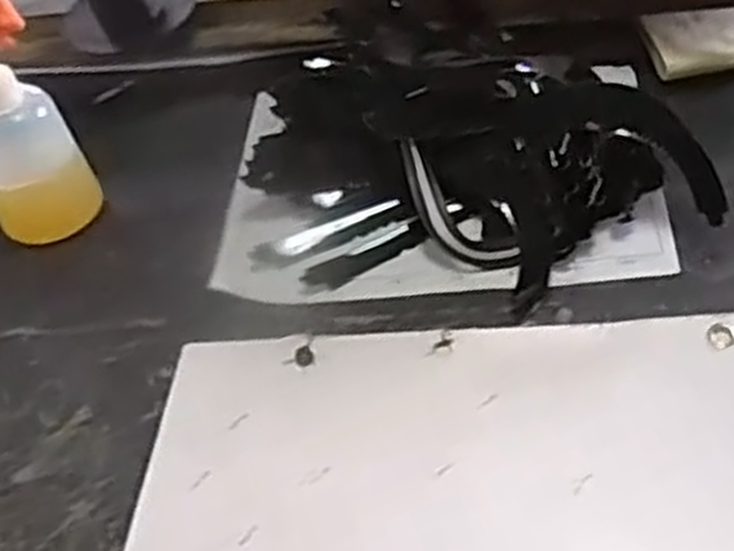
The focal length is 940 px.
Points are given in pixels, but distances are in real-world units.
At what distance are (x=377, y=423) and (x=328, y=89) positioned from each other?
0.235 m

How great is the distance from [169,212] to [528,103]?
25.9 cm

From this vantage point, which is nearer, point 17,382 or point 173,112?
point 17,382

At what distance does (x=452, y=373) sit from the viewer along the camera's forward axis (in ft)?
1.778

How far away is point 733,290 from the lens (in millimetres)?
542

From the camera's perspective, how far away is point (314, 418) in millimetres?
544

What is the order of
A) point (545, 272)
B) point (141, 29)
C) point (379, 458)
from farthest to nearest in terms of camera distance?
point (141, 29)
point (545, 272)
point (379, 458)

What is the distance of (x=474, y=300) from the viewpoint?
58.2 cm

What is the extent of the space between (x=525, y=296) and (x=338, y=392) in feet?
0.409

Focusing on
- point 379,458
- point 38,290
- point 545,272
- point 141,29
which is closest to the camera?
point 379,458

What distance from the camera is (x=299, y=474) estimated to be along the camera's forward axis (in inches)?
20.58

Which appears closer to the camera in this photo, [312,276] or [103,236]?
[312,276]

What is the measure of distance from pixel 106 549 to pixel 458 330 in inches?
8.39

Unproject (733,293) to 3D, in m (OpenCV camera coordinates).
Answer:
(0.216, 0.012, 0.540)

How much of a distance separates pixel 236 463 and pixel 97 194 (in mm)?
246

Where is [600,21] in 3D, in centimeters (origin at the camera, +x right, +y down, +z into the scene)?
(17.4, -19.0, 67.8)

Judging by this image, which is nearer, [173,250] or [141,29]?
[173,250]

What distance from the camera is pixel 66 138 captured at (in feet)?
2.159

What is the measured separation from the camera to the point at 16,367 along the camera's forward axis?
60.8 centimetres

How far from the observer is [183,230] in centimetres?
65.6

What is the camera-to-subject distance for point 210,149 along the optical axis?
728 mm

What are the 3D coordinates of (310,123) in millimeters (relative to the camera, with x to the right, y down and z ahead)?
(-38, -103, 644)

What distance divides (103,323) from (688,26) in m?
0.473
